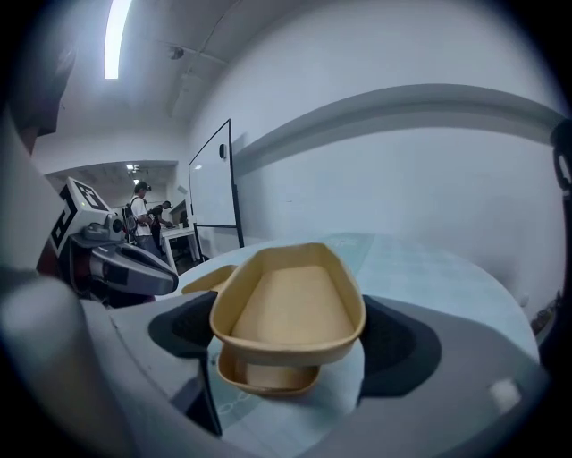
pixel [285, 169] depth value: 100.5cm
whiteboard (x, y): [214, 193]
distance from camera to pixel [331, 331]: 9.5cm
